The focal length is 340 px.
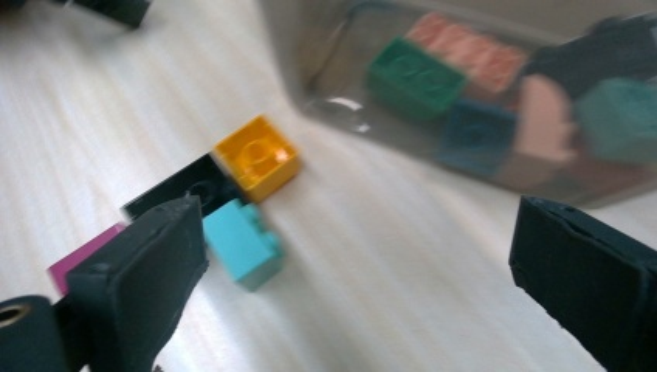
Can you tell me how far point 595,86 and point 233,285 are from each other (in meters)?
0.202

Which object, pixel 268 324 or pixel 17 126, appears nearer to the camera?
pixel 268 324

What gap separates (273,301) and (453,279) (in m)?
0.089

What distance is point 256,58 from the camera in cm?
22.5

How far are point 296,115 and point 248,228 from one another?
0.089 metres

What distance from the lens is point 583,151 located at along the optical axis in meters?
0.155

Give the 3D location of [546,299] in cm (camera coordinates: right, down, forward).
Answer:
(5.2, 2.7, 7.9)

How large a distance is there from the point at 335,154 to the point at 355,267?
0.215 ft

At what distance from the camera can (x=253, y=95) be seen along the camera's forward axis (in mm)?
212

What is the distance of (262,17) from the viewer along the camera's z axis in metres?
0.240

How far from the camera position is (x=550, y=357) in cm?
15.3

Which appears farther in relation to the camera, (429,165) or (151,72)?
(151,72)

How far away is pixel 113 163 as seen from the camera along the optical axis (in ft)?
0.626

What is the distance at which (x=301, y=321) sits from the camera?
15.7 centimetres

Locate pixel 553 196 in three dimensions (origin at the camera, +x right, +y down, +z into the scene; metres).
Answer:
(0.121, 0.006, 0.179)

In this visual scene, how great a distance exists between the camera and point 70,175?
18.7 cm

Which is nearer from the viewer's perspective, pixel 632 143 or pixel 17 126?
pixel 632 143

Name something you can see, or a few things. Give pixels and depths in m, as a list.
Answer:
- bin [341, 81]: 0.215 m
- orange brick [257, 155]: 0.175 m
